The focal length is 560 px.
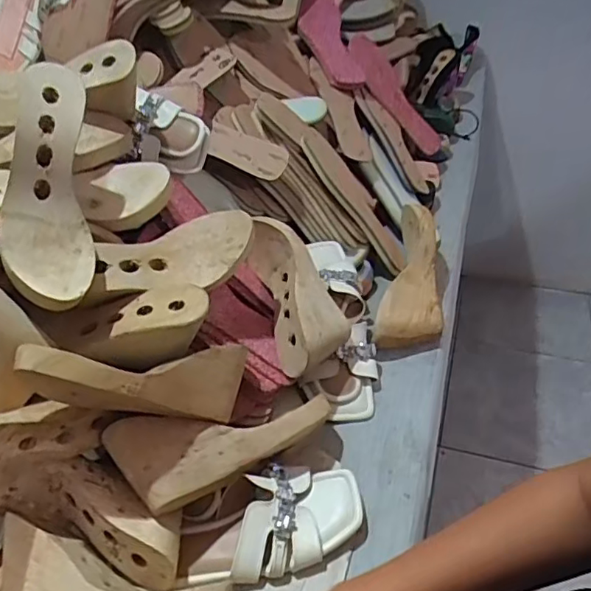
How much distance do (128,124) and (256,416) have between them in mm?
366

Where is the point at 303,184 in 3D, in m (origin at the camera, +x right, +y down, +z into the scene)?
(0.011, -0.149, 0.758)

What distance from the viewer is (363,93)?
0.876 m

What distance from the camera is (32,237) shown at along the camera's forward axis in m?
0.519

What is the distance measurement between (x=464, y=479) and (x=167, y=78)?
1156 millimetres

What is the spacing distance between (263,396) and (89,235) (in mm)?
251

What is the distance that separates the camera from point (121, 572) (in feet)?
1.699

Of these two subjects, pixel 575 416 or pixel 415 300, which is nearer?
pixel 415 300

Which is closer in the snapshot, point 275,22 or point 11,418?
point 11,418

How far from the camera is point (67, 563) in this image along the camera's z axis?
47.6cm

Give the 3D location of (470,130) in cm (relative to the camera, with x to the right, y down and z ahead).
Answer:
(34.4, -32.4, 110.8)

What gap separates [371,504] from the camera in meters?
0.563

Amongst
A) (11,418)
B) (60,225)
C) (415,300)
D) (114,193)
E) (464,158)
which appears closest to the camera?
(11,418)

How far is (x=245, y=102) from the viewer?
0.794 meters

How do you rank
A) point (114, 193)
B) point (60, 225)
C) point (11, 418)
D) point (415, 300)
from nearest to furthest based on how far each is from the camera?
point (11, 418), point (60, 225), point (114, 193), point (415, 300)

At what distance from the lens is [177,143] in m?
0.673

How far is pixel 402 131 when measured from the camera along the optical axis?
3.005ft

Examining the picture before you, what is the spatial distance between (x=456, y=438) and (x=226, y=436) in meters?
1.084

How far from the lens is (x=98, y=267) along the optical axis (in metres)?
0.564

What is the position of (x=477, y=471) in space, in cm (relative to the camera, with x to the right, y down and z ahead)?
(45.9, 44.5, 142.0)

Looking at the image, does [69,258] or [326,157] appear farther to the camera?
[326,157]

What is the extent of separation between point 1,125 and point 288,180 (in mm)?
346

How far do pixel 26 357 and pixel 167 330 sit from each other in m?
0.135
